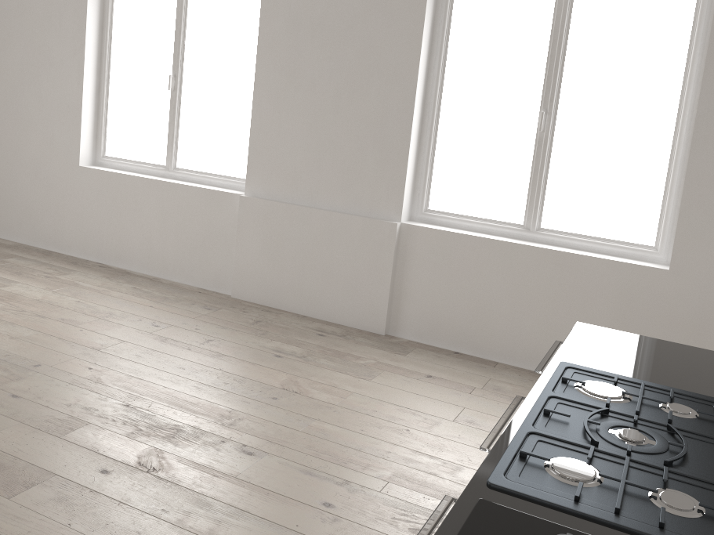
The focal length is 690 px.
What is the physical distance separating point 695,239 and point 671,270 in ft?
0.77

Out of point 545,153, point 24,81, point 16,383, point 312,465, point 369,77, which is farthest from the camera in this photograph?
point 24,81

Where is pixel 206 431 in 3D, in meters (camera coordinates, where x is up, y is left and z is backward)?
(-0.77, 0.71, -3.35)

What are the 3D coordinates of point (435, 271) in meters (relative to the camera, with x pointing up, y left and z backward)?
(-0.03, -0.55, -4.87)

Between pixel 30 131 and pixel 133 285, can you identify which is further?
pixel 30 131

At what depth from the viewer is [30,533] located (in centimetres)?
250

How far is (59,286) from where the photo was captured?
5397 mm

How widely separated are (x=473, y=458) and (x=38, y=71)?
5.24 m

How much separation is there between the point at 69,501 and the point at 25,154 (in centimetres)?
469

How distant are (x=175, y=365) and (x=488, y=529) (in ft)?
10.4

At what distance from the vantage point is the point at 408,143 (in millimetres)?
4807

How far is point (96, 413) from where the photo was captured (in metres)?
3.42

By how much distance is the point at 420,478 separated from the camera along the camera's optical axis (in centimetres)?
313

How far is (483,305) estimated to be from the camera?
475 cm

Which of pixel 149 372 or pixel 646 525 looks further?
pixel 149 372

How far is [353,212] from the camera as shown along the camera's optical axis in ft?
16.7

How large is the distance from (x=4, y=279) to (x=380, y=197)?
2981 millimetres

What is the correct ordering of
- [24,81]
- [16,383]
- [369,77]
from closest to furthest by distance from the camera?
[16,383], [369,77], [24,81]

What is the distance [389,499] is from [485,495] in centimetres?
172

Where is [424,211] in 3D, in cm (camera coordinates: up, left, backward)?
(41, -49, -501)

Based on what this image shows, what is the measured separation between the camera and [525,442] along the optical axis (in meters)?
1.53

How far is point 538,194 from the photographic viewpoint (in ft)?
15.2

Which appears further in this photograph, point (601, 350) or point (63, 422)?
point (63, 422)
